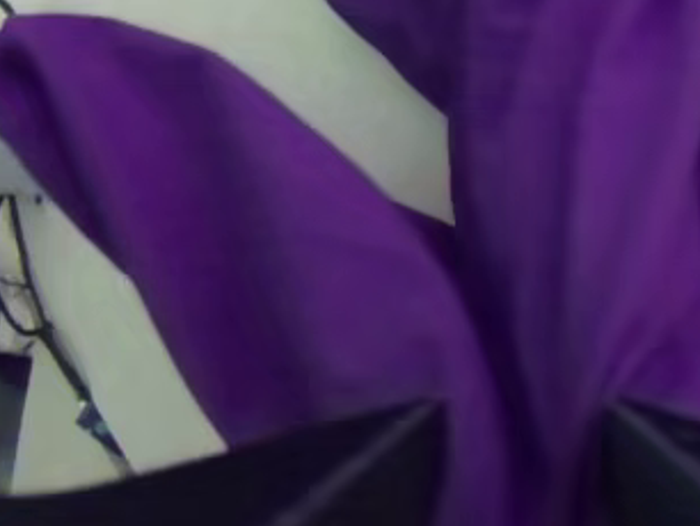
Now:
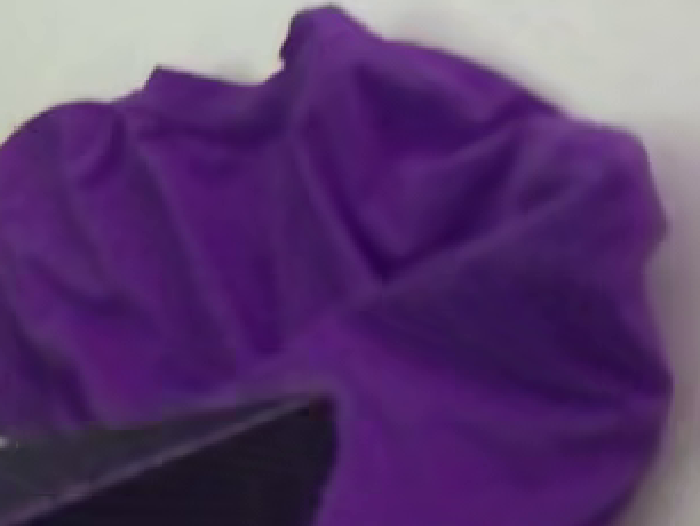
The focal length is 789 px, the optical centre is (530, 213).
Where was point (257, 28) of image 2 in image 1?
out of view
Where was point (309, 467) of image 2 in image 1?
on the gripper
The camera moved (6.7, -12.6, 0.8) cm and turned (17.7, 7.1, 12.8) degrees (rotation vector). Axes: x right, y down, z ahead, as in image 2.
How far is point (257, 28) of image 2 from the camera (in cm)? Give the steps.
Same point in image 1: out of view, so can't triangulate
Depth by eye ~ 31.2 cm
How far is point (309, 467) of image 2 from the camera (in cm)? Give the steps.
Same point in image 1: it moves with the camera, so can't triangulate
Depth by eye ~ 8.2 cm
